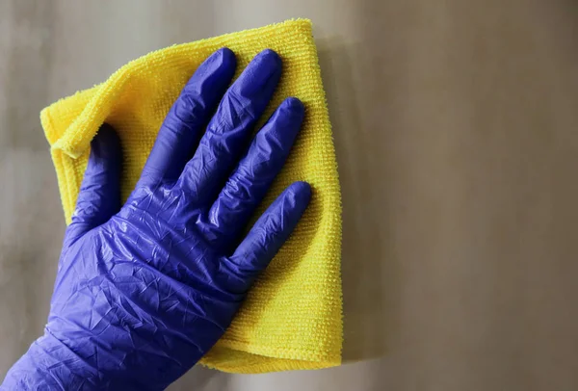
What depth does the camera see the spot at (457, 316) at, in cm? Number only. 36.9
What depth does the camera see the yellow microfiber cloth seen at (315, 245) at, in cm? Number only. 35.8
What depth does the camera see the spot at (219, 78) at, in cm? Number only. 38.0
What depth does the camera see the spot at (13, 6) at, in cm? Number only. 46.7
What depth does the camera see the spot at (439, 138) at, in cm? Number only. 37.3
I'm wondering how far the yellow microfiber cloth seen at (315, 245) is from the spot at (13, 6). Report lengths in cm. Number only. 28.7
